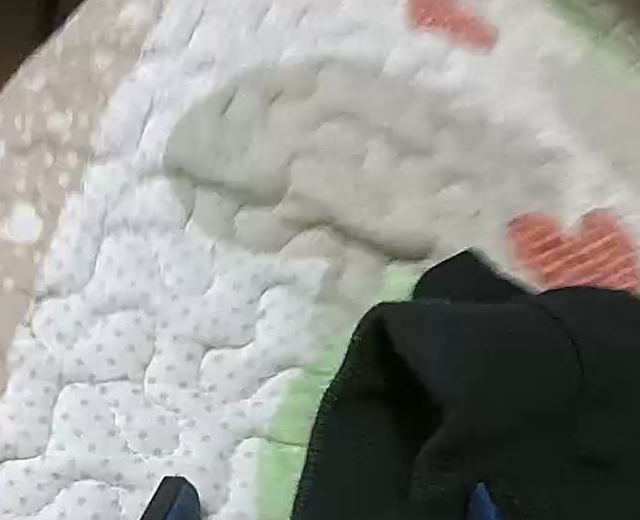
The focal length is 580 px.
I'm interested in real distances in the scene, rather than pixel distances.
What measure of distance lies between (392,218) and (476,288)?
35mm

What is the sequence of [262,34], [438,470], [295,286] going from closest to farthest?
[438,470] → [295,286] → [262,34]

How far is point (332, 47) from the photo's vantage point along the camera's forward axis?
0.202 meters

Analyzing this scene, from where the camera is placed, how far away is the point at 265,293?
16.1 cm

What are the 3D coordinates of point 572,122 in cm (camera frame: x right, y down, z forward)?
(11.5, -6.6, 24.7)

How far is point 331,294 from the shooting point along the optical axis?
0.169m

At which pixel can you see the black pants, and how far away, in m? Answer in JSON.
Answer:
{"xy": [576, 409], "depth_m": 0.135}

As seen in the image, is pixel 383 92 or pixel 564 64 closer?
pixel 383 92

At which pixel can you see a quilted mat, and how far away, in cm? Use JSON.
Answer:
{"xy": [148, 265], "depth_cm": 15.3}

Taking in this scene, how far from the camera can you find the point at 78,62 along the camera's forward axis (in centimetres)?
17.8

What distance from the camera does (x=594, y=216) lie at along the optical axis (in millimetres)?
229

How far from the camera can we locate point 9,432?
12.7 centimetres

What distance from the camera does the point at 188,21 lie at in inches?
7.45

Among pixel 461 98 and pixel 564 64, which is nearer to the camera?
pixel 461 98

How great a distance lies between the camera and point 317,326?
0.163m

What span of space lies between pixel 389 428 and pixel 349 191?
78mm

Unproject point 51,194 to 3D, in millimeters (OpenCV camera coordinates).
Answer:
(-77, -21, 155)

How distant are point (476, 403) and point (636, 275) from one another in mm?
150
